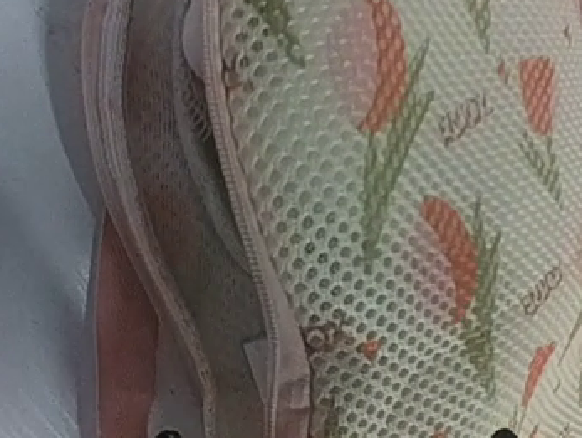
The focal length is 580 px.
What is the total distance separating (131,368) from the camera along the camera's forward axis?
158 mm

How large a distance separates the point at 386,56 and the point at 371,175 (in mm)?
25

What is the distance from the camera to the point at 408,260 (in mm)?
120

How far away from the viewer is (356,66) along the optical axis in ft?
0.358

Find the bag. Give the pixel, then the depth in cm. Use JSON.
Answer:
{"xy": [441, 160], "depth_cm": 12.6}

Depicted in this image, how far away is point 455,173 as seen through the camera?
129 millimetres

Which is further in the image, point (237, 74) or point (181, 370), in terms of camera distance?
point (181, 370)

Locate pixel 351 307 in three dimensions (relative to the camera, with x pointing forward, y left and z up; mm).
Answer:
(114, -12, -18)

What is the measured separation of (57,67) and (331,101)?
8.1 cm

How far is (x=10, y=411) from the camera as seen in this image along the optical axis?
14.1 centimetres

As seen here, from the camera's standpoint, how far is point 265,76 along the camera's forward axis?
102mm

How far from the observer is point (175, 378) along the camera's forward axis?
0.541 ft

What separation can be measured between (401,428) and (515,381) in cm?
3.8

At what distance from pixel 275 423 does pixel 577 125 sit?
0.399 ft

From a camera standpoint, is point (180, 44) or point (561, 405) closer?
point (180, 44)

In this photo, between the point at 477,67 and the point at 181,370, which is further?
the point at 181,370

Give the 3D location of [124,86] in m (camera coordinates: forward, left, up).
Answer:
(0.119, 0.036, 0.028)

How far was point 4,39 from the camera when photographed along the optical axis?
0.133m
